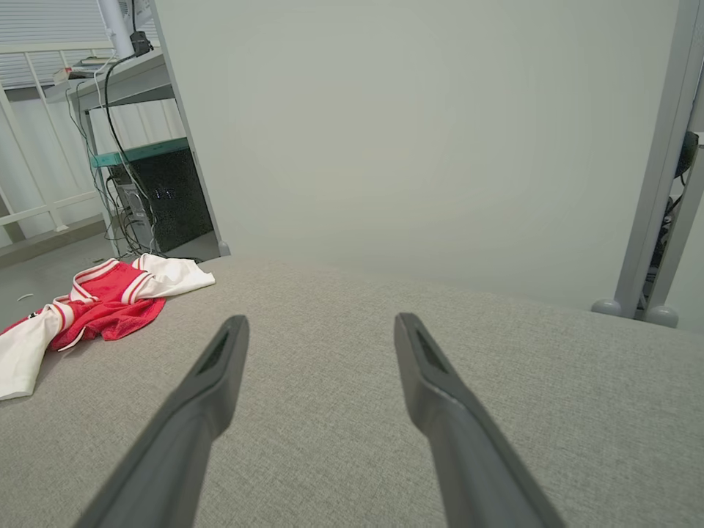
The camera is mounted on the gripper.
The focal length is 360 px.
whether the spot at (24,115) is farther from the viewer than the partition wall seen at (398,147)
yes
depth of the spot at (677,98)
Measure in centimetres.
approx. 48.0 cm
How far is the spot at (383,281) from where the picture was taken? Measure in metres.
approx. 0.465 m
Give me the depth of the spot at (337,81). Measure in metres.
approx. 0.705 m
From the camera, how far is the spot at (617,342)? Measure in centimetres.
approx. 31.6 cm
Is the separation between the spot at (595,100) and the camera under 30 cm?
no
